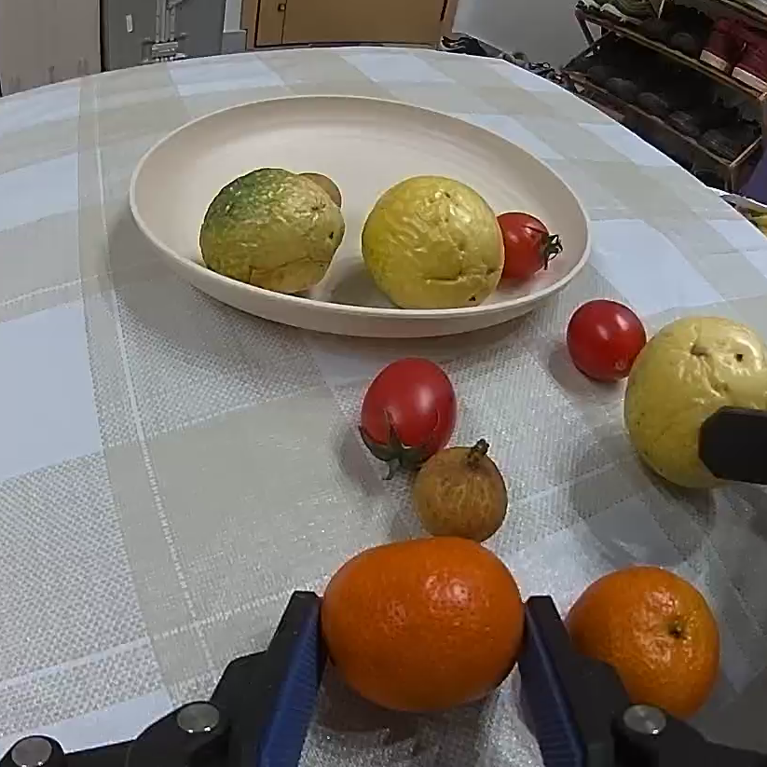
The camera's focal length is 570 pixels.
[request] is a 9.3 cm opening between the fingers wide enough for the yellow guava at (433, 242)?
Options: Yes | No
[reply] Yes
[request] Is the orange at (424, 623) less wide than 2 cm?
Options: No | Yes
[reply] No
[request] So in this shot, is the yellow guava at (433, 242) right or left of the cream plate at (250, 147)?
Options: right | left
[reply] right
